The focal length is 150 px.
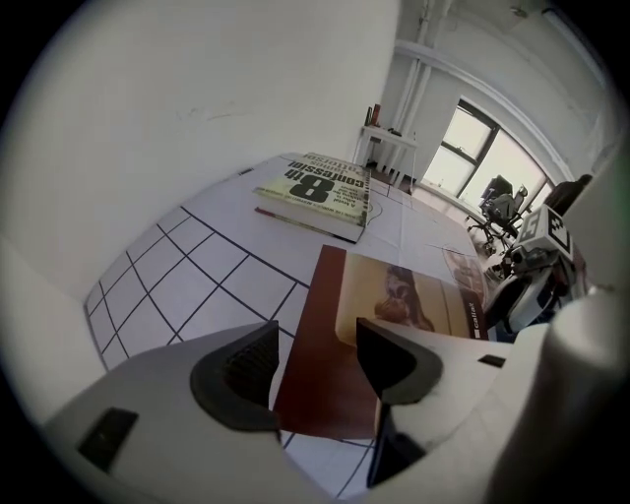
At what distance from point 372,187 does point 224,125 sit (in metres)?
0.357

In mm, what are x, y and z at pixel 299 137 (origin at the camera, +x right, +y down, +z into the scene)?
(-59, -386, 437)

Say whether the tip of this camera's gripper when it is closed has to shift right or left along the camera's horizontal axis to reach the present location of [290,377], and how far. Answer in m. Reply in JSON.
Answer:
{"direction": "left", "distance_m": 0.025}

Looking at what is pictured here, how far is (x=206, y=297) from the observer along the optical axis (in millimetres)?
129

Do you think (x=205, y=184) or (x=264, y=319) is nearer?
(x=264, y=319)

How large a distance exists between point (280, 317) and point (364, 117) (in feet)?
5.599

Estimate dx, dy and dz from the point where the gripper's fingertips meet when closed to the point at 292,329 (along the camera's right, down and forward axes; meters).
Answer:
(-0.031, 0.022, 0.021)

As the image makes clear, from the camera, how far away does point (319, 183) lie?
0.241m

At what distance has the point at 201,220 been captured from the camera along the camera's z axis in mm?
190

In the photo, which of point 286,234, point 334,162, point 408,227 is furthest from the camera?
point 334,162

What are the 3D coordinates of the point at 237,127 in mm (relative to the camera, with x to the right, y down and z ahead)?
(-161, -250, 231)

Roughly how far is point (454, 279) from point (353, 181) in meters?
0.259

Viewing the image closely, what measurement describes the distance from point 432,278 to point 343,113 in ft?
3.052

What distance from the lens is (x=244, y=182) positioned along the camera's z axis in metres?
0.272

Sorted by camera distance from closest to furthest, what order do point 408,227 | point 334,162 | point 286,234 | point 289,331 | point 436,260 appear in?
point 289,331
point 286,234
point 436,260
point 408,227
point 334,162

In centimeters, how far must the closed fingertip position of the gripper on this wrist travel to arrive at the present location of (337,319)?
0.8

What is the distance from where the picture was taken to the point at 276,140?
351 mm

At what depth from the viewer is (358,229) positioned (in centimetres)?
19.1

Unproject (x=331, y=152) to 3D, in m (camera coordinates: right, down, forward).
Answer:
(0.082, -0.561, 0.761)

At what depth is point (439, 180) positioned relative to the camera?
2185mm

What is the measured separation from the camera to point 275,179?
0.225 metres

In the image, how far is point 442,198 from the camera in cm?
220.7

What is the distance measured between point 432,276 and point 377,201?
7.58 inches

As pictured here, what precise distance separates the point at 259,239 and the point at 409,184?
2815mm

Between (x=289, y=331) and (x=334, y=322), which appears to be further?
(x=289, y=331)

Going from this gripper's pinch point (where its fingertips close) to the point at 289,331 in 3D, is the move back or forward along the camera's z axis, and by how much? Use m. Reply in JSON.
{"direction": "forward", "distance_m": 0.019}
